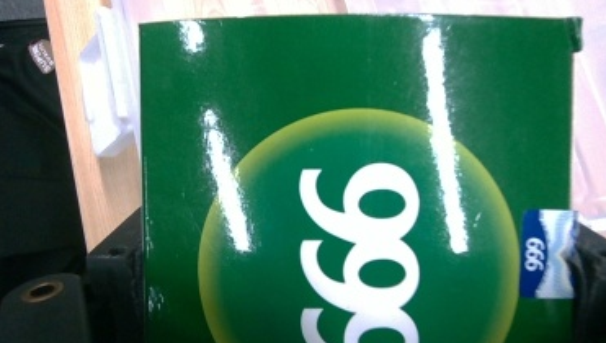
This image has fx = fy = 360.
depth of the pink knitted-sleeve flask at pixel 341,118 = No pink knitted-sleeve flask in this image.
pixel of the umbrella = Not found.
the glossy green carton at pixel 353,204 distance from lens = 2.5 inches.
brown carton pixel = Not in the image.
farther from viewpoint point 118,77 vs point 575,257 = Point 118,77.
